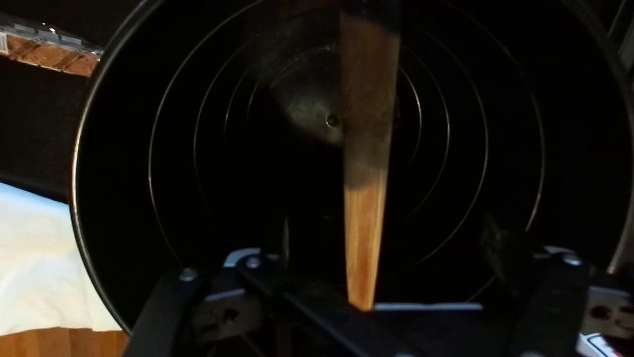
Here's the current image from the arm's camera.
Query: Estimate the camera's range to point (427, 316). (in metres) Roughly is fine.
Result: Depth: 0.09 m.
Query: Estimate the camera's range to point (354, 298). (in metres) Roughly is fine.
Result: Depth: 0.18 m.
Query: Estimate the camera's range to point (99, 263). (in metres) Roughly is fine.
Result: Depth: 0.19 m.
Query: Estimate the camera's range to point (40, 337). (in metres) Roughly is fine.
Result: Depth: 1.56 m.
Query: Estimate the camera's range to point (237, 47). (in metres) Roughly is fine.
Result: Depth: 0.25 m.
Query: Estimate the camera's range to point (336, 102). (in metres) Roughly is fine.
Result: Depth: 0.42 m.
